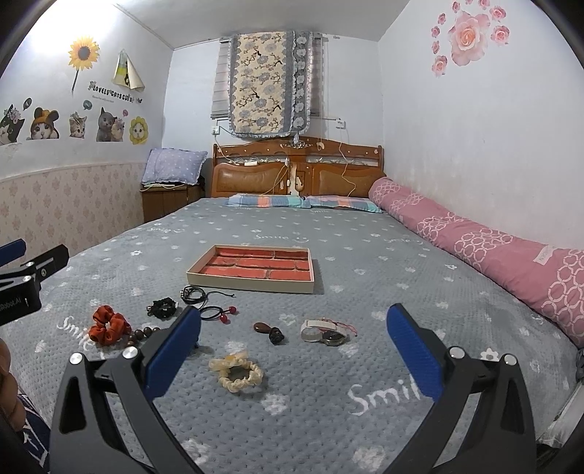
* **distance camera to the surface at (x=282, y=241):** 94.2 cm
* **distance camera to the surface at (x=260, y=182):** 211.2 cm
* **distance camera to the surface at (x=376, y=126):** 209.6 cm
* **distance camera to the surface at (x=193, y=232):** 100.1 cm
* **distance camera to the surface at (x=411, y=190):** 159.8 cm
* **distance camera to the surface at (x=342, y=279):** 61.9 cm
